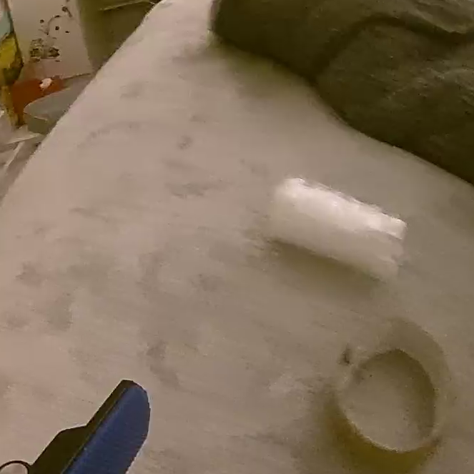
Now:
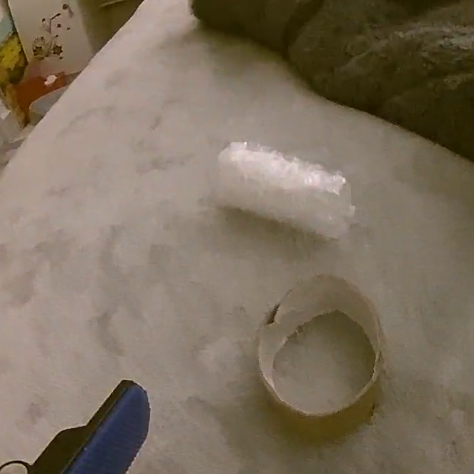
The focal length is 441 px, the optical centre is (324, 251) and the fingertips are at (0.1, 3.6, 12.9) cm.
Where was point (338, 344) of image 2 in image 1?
[400, 380]
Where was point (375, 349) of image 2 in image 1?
[436, 385]
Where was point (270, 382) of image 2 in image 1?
[352, 420]
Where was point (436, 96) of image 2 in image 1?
out of view
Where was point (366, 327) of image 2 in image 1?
[426, 364]
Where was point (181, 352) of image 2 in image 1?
[244, 388]
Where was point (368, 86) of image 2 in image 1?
[406, 123]
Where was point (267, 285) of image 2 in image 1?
[324, 322]
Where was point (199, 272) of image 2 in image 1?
[253, 305]
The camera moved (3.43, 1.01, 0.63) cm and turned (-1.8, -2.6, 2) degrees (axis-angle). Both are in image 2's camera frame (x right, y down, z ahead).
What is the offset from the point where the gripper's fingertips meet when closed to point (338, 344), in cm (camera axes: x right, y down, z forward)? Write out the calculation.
Same point in image 1: (400, 380)
Lens distortion: small
Without the rotation = (400, 380) rotated by (1.8, 2.6, -2) degrees = (424, 363)
Disparity in x = 424 - 338 = 86 px
Pixels from centre = 424 - 324 = 100 px
Depth = (focal length · move right - pixels from centre · move ahead) / disparity = (441 · 3.43 - 100 · 0.63) / 86 = (1512.63 - 63) / 86 = 1449.63 / 86 = 16.9 cm
Right of the camera = (x - centre x) · depth / focal length = (338 - 324) · 16.9 / 441 = 0.5 cm
Down from the camera = (y - centre y) · depth / focal length = (344 - 251) · 16.9 / 441 = 3.6 cm
From the fingertips = (right, down, depth) - fingertips = (0.5, 3.6, 16.9) - (0.1, 3.6, 12.9) = (0.4, 0.0, 4.0) cm
Between the fingers? no
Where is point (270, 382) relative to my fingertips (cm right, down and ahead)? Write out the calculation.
Same point in image 1: (352, 420)
Lens distortion: small
Without the rotation = (352, 420) rotated by (1.8, 2.6, -2) degrees = (377, 404)
Disparity in x = 377 - 270 = 107 px
Pixels from centre = 377 - 324 = 53 px
Depth = (focal length · move right - pixels from centre · move ahead) / disparity = (441 · 3.43 - 53 · 0.63) / 107 = (1512.63 - 33.39) / 107 = 1479.24 / 107 = 13.8 cm
Right of the camera = (x - centre x) · depth / focal length = (270 - 324) · 13.8 / 441 = -1.7 cm
Down from the camera = (y - centre y) · depth / focal length = (382 - 251) · 13.8 / 441 = 4.1 cm
From the fingertips = (right, down, depth) - fingertips = (-1.7, 4.1, 13.8) - (0.1, 3.6, 12.9) = (-1.8, 0.5, 0.9) cm
Between the fingers? maybe
